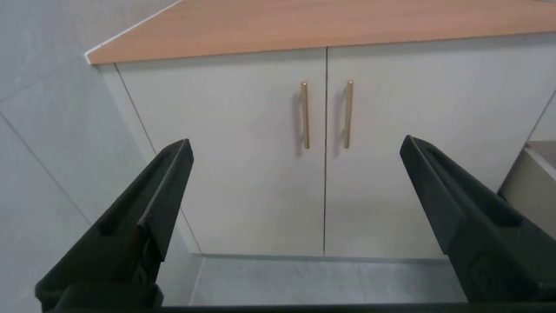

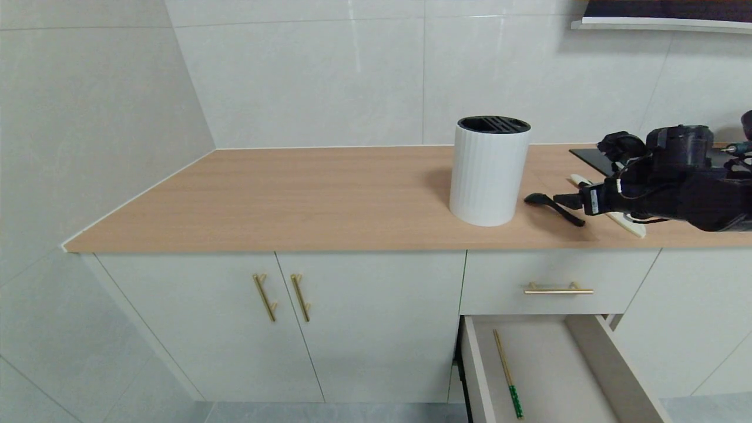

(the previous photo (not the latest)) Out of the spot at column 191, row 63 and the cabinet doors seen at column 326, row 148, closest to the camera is the spot at column 191, row 63.
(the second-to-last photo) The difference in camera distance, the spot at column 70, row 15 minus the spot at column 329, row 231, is -33.4 centimetres.
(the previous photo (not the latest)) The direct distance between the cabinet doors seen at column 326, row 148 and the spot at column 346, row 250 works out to 41.3 centimetres.
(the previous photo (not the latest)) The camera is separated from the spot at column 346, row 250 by 87.5 centimetres.
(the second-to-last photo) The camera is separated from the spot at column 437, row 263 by 95.3 centimetres.
